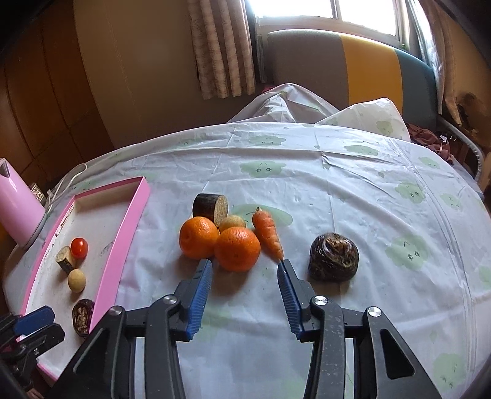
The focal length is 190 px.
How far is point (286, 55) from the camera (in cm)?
64.7
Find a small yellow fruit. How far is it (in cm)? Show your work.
Position in the image: (232, 220)
Endpoints: (219, 225), (243, 219)
Size in the image = √((243 - 219)² + (225 - 219)²) = 25 px
Actual size ≈ 2.4 cm
Depth = focal length · actual size / size in the image = 190 · 2.4 / 25 = 18.2 cm
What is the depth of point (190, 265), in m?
0.176
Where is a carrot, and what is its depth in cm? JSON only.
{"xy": [263, 222], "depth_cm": 18.1}
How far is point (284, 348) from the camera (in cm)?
11.2
